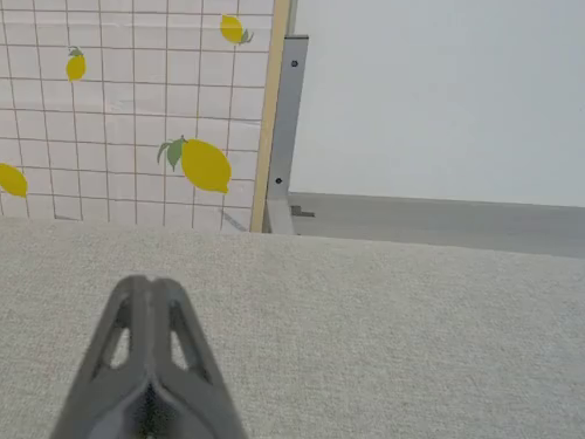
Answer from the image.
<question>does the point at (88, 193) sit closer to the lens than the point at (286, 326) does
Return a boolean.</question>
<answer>false</answer>
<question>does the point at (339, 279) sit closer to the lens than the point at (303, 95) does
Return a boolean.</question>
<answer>true</answer>
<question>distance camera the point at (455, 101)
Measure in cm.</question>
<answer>109.1 centimeters or so.</answer>
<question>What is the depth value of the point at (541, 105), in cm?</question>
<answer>The point at (541, 105) sits about 110.6 centimeters away.</answer>
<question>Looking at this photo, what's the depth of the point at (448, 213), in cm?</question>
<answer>Approximately 119.7 centimeters.</answer>
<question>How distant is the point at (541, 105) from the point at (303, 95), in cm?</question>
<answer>38.5 centimeters or so.</answer>
